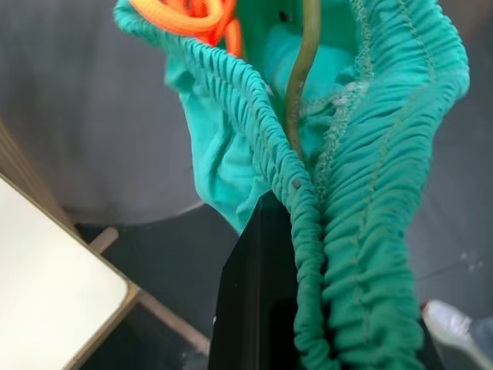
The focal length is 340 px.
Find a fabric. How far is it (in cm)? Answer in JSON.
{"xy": [389, 72], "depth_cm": 8.6}
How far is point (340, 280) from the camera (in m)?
0.061
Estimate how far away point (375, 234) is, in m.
0.061
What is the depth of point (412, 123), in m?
0.071
